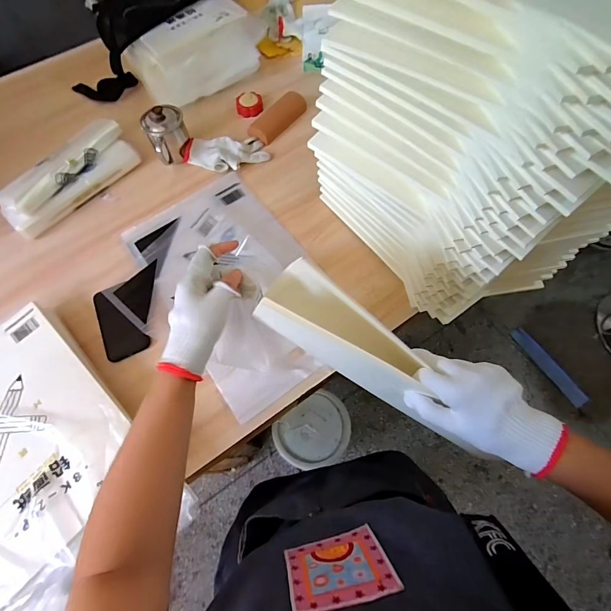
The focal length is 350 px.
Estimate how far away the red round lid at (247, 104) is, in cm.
87.9
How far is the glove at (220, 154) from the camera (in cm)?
80.7
